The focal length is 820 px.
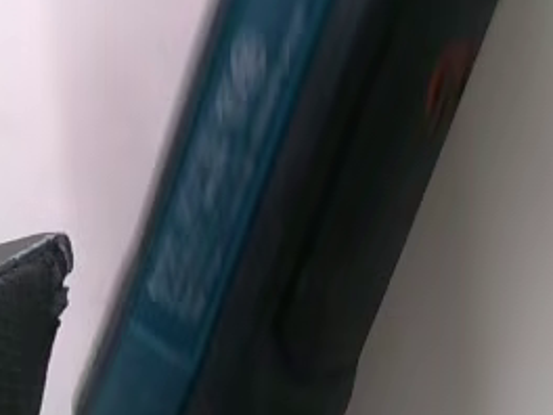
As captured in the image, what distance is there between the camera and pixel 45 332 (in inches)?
4.04

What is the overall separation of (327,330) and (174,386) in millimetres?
20

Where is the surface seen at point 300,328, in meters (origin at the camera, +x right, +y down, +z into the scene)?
(0.003, 0.015, 0.102)

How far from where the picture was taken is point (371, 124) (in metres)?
0.09

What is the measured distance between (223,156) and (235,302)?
1.8cm

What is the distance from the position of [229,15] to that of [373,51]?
18 millimetres

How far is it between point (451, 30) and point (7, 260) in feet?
0.18

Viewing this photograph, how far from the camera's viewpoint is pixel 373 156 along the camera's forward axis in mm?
96

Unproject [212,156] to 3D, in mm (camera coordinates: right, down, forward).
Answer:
(-7, -6, 97)

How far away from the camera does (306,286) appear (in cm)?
10.0

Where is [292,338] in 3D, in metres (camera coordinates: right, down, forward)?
(0.002, 0.016, 0.102)

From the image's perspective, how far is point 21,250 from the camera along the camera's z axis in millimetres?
96

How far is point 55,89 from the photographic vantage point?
0.14 meters

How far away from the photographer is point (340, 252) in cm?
10.0

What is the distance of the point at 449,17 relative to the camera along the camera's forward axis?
9.3cm

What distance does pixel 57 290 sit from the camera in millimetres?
110
